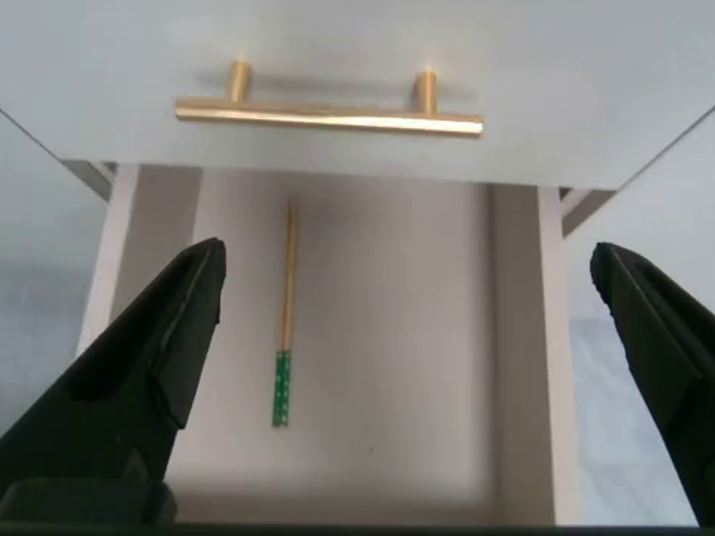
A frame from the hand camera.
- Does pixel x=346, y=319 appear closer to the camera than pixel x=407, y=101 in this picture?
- no
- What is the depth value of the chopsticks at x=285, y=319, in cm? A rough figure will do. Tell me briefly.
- That's 47 cm.
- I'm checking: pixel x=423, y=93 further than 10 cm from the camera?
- yes
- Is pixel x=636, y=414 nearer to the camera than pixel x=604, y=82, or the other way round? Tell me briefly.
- Pixel x=604, y=82 is closer to the camera.
